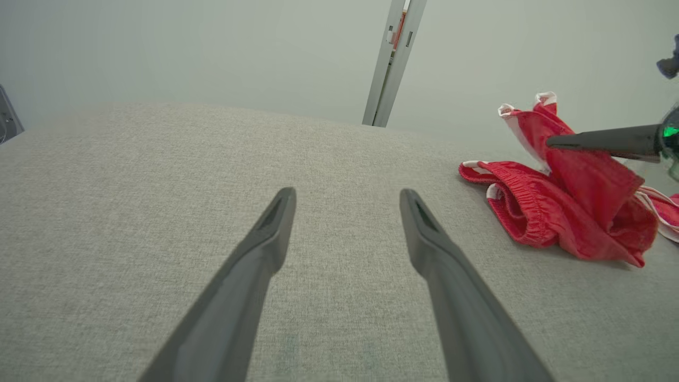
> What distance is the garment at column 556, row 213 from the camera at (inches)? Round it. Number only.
9
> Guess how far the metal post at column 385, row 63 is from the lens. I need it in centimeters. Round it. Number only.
67
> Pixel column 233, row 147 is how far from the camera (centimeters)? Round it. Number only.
30
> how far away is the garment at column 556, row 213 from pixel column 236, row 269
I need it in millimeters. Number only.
290
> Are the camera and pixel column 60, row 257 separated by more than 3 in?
Yes.
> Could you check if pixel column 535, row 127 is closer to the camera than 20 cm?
No.
